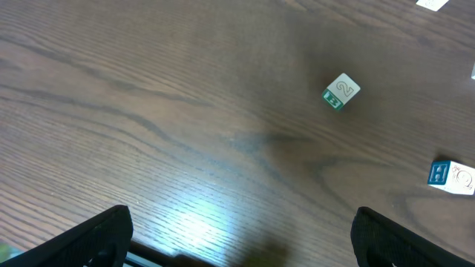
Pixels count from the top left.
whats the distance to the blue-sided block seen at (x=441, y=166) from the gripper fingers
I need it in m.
0.309

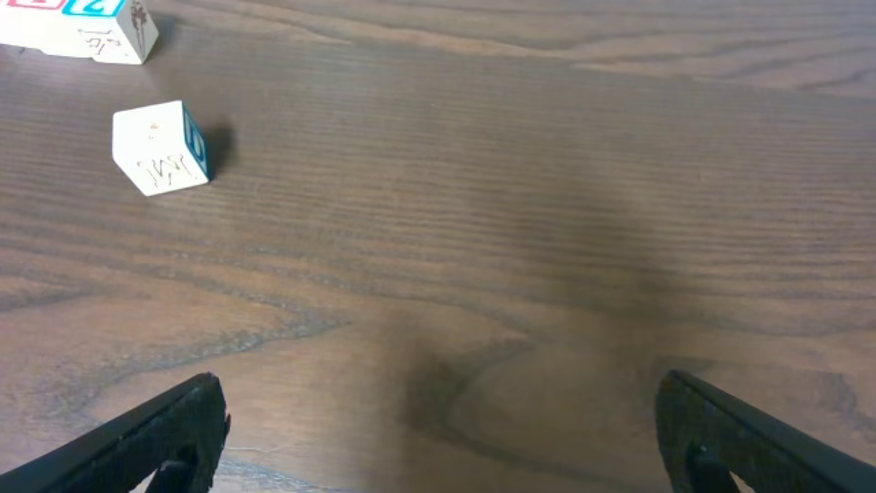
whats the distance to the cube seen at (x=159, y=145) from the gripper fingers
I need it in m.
0.177

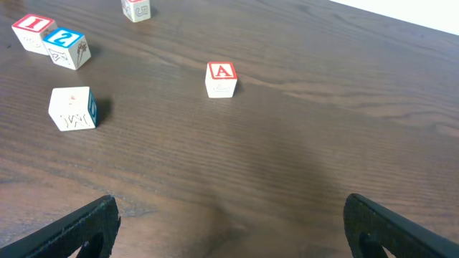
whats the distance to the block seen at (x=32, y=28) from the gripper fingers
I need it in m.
0.297

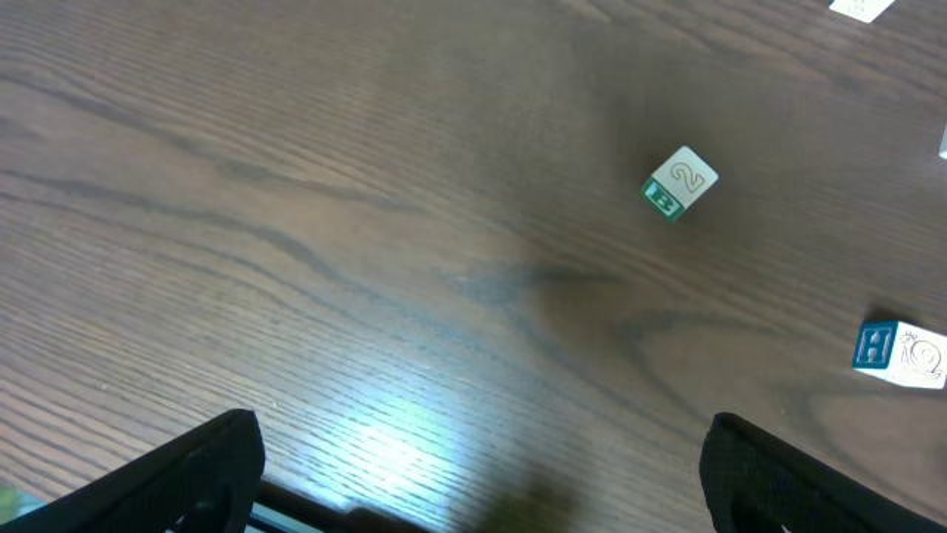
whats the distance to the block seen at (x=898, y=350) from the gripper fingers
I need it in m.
0.297

